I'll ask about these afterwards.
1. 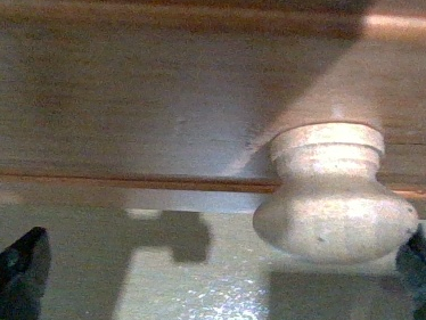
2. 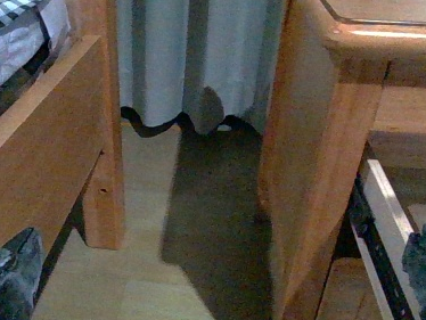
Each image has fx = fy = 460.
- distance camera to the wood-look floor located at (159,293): 71.9 centimetres.
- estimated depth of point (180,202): 92.4 centimetres.
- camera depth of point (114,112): 64.5 centimetres.
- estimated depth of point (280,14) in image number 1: 6.1 centimetres.
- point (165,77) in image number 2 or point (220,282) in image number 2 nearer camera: Point (220,282) in image number 2.
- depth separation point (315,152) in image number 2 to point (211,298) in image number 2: 29.9 centimetres.
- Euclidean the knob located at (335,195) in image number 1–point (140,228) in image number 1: 41.1 centimetres.
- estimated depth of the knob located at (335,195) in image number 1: 8.3 centimetres.
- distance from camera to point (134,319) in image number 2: 67.5 centimetres.
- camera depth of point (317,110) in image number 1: 8.3 centimetres.
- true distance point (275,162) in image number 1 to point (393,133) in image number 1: 2.4 centimetres.
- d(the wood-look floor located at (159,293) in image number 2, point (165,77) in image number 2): 48.3 centimetres.
